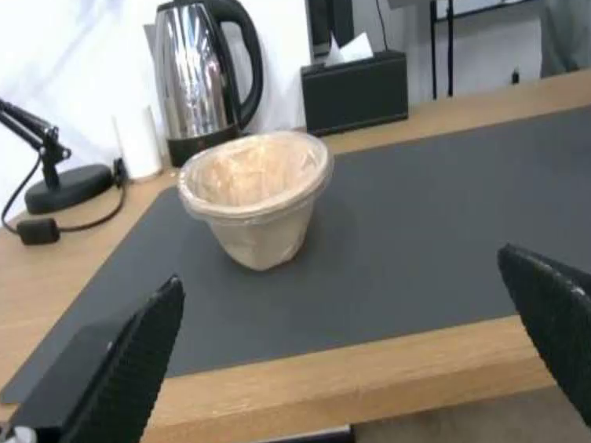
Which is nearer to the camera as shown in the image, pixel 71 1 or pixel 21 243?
pixel 21 243

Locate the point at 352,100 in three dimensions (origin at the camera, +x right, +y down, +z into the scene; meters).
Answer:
(0.106, -0.170, 0.727)

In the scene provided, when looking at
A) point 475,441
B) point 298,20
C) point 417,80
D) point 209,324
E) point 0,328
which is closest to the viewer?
point 209,324

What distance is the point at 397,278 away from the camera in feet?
1.002

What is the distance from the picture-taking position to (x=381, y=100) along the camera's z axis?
0.727 m

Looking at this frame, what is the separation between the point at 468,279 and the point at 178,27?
0.591m

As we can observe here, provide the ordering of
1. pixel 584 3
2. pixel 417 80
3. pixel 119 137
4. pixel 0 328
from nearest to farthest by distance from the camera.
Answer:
pixel 0 328
pixel 119 137
pixel 584 3
pixel 417 80

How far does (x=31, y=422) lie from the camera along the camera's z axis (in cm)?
6.8

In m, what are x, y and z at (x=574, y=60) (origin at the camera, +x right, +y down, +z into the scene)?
(0.774, -0.335, 1.049)

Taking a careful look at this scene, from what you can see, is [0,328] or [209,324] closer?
[209,324]

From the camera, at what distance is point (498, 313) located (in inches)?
9.81

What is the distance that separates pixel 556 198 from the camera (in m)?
0.356

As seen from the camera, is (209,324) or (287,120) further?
(287,120)

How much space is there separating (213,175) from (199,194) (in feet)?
0.190

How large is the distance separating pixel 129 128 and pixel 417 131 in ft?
1.632

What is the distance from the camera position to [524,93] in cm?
74.6

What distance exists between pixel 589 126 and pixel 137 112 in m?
0.697

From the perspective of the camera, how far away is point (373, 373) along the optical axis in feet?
0.750

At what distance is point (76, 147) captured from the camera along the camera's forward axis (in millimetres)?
885

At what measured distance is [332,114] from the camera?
0.732 meters

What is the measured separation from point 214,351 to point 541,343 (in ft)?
0.723

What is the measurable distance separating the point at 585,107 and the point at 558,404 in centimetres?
92.5

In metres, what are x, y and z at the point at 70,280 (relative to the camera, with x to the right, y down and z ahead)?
(-0.248, 0.049, 0.427)
